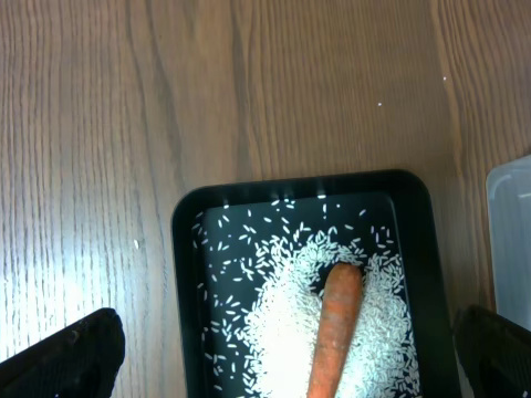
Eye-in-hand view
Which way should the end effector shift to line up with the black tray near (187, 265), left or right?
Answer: That's left.
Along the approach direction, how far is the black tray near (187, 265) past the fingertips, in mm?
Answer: 139 mm from the fingertips.
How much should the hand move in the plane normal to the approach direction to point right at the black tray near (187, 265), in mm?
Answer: You'd move 71 mm to the left and 83 mm down.
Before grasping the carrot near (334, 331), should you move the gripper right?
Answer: yes
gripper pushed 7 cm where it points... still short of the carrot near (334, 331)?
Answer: yes
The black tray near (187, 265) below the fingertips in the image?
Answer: No.
